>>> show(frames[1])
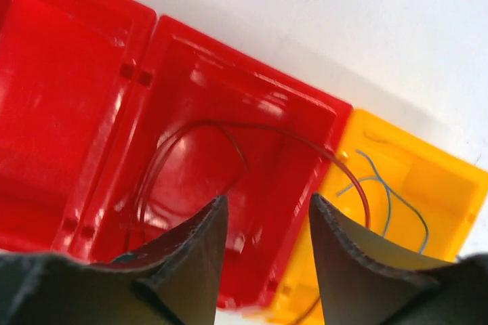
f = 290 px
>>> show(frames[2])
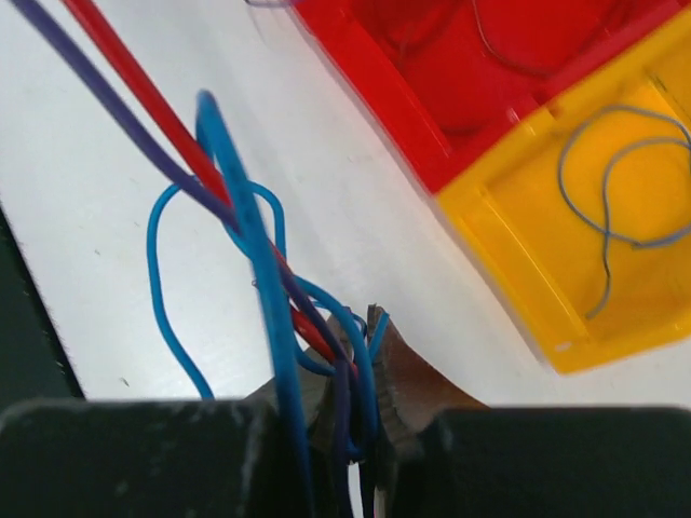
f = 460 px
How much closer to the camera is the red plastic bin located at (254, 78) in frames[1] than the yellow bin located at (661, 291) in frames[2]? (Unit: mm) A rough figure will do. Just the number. 64
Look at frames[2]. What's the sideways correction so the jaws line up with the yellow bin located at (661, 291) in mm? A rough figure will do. right: 156
